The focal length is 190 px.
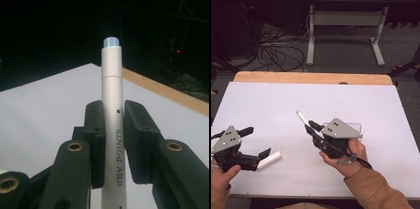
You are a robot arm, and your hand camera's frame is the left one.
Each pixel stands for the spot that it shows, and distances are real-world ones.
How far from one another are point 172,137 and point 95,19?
1.13 meters

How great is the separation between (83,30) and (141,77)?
0.79m

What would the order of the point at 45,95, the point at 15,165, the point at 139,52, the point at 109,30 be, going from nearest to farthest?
the point at 15,165
the point at 45,95
the point at 109,30
the point at 139,52

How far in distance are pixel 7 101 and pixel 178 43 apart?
1953 millimetres

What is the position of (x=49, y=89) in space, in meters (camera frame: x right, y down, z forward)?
(-0.140, -0.039, 0.478)

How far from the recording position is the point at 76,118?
0.39 meters

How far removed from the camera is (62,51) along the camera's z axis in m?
1.18

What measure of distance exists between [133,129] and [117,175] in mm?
26

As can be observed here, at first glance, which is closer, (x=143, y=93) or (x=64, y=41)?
(x=143, y=93)

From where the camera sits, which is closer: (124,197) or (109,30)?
(124,197)

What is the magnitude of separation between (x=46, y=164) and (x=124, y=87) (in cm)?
30.7

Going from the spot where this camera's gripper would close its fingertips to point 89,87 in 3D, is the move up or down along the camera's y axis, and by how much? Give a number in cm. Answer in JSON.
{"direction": "up", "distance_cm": 5.2}

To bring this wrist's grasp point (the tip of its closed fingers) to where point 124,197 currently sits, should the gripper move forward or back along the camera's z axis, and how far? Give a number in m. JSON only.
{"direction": "back", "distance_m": 0.023}

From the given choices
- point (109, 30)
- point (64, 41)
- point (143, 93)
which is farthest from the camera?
point (109, 30)

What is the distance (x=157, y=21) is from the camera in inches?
57.29

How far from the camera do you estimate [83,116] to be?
0.40 meters

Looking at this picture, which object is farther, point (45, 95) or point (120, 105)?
point (45, 95)

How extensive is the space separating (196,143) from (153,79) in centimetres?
139.9

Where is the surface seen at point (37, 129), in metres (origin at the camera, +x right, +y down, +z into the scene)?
(-0.127, 0.047, 0.354)

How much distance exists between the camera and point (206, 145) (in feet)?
1.17

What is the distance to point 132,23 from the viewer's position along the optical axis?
1474 millimetres

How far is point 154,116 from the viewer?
0.42 meters

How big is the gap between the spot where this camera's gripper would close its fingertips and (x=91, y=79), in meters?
0.44

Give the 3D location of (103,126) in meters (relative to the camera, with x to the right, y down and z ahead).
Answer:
(-0.001, 0.009, 0.078)

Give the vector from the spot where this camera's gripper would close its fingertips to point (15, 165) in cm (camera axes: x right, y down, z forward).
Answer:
(-13.9, 8.8, 16.9)

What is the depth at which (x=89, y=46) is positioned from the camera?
1340 mm

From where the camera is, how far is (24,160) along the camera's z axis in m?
0.29
